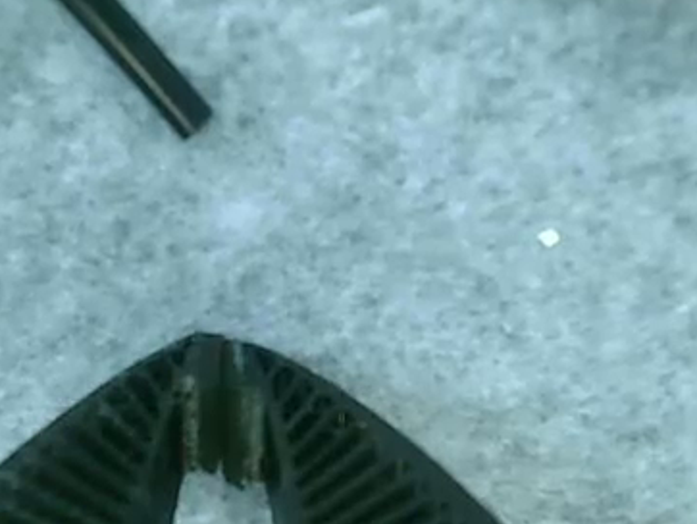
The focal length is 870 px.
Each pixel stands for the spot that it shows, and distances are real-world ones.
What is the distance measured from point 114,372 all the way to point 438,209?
49mm

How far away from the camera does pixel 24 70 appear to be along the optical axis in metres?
0.095

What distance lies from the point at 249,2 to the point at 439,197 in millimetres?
31

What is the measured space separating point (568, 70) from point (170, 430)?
60 millimetres

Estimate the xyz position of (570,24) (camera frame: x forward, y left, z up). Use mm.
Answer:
(92, -24, 25)

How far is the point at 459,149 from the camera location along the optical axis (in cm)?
9.9

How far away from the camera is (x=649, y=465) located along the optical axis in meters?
0.122

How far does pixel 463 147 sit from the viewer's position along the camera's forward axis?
0.099m

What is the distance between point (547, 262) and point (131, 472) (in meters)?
0.054

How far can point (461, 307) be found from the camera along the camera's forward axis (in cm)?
11.0

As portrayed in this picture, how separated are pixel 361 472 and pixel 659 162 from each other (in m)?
0.048

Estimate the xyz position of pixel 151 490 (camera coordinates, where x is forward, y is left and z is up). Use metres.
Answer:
(0.093, 0.021, -0.024)

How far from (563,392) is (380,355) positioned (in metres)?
0.024

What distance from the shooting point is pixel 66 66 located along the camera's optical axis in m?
0.095

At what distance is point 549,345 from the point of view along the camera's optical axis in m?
0.112

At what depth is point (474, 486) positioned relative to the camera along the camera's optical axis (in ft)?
0.408

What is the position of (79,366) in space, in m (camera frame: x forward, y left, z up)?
(0.115, 0.036, -0.014)

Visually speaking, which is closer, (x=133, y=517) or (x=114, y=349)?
(x=133, y=517)

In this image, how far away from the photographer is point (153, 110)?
0.323 feet
